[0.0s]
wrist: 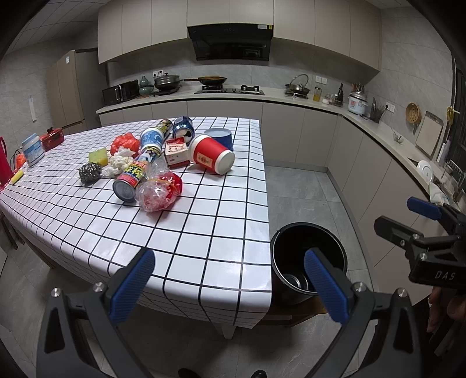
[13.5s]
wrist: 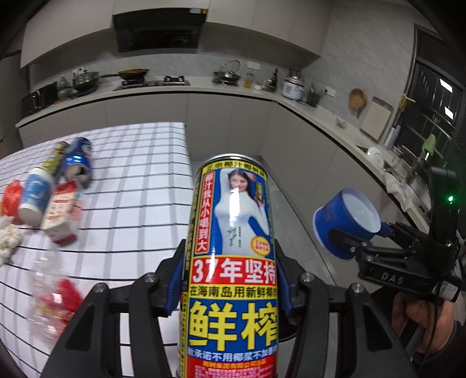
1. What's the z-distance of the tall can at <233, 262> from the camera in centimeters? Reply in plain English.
In camera coordinates, the tall can at <233, 262> has a depth of 7.6 centimetres.
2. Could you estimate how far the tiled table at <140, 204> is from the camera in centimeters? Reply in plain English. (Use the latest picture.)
The tiled table at <140, 204> has a depth from the camera of 24.8 centimetres.
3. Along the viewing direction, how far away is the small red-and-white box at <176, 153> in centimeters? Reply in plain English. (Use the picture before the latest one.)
The distance between the camera and the small red-and-white box at <176, 153> comes out to 36.0 centimetres.
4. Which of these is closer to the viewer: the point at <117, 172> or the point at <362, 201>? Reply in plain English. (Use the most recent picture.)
Of the point at <117, 172> and the point at <362, 201>, the shallower in depth is the point at <362, 201>.
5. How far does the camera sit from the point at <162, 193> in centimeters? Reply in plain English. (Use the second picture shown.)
Relative to the camera, the point at <162, 193> sits at a depth of 27.3 centimetres.
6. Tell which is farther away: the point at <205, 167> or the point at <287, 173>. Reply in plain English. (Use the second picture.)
Comparing the point at <205, 167> with the point at <287, 173>, the object at greater depth is the point at <287, 173>.
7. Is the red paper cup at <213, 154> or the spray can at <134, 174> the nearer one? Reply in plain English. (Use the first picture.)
Checking the red paper cup at <213, 154> against the spray can at <134, 174>, the one with less depth is the spray can.
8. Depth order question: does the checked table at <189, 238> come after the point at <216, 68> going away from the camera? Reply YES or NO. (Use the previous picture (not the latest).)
NO
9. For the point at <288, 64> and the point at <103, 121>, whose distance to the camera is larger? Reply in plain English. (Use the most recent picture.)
Comparing how far the point at <288, 64> and the point at <103, 121> are from the camera, the farther is the point at <288, 64>.
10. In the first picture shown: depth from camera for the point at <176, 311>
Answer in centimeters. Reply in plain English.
The depth at the point at <176, 311> is 23.2 centimetres.
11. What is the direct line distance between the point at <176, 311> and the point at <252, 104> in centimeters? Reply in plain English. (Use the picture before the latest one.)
A string stretched from the point at <176, 311> to the point at <252, 104> would measure 173.3 centimetres.
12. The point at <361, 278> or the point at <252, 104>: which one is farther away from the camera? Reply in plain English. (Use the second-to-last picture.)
Of the pair the point at <361, 278> and the point at <252, 104>, the one farther out is the point at <252, 104>.
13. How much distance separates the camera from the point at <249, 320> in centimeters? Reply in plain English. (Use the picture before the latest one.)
The point at <249, 320> sits 21.4 centimetres from the camera.
